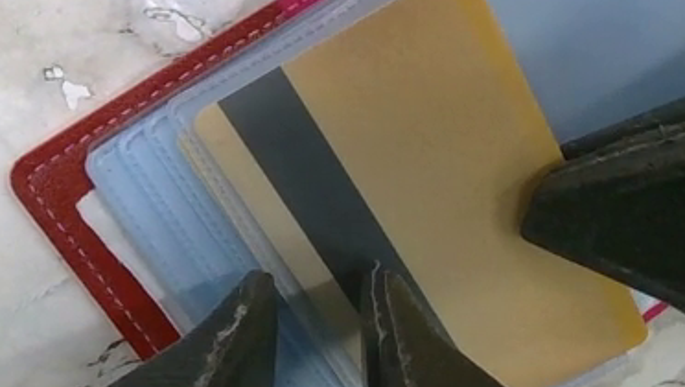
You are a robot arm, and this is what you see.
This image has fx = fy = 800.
(1) Please tell me the depth of the gold credit card seen at [437, 161] as seen from the camera. I need it in mm. A rough figure will do. Say it as you would aloud.
Solution: One hundred forty-four millimetres
(2) Point [658, 50] is how far from the camera (mm)? A rough figure will do. Say it as you would aloud.
Solution: One hundred sixty-two millimetres
(3) Nearer to camera: point [626, 164], or point [45, 281]?
Solution: Point [626, 164]
(4) Could you work out the distance between the gold credit card seen at [437, 161] and point [45, 281] (mm)? A rough figure will do. Say it as you would aloud.
Solution: Seventy-five millimetres
(5) the depth at point [266, 17] (mm)? A rough figure will do. Say it as you would aloud.
Solution: One hundred fifty-one millimetres
(6) Find the distance between point [378, 46] and the camera. I need it in mm. A rough figure will do. Say it as you would aloud.
Solution: One hundred forty millimetres
(7) How far is point [236, 166] from me, looking through this camera (mm)? A rough figure will do. Say it as you would aloud.
Solution: One hundred forty-four millimetres
